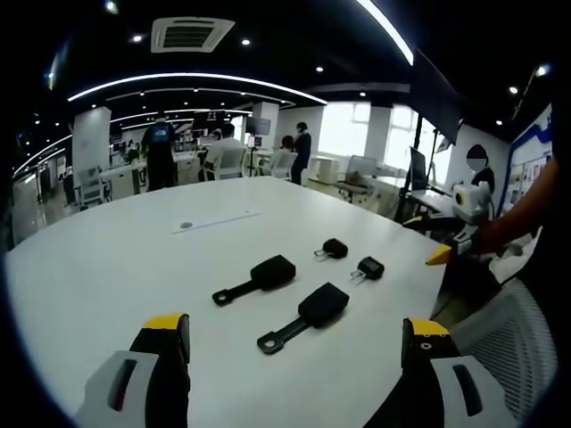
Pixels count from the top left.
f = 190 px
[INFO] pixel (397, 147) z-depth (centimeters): 364
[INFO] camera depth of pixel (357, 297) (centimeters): 32
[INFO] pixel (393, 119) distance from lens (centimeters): 349
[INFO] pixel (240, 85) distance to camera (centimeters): 392
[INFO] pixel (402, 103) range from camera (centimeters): 319
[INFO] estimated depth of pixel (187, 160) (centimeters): 258
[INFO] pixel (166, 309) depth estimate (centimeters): 23
